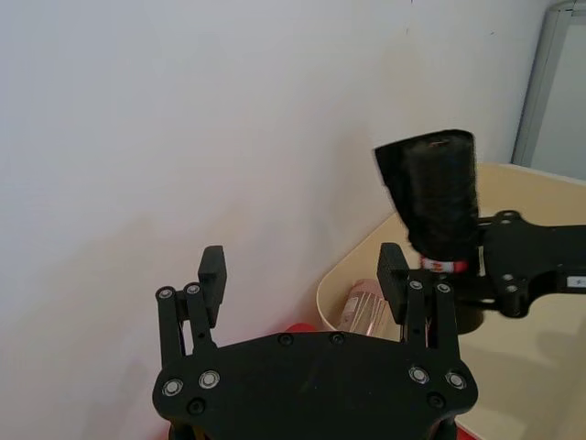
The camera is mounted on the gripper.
camera range to the spot at (287, 205)	31.7 cm
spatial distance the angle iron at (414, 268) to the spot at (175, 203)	No angle iron in view
pixel of the red-and-white sticker	(441, 266)
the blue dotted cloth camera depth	No blue dotted cloth in this image
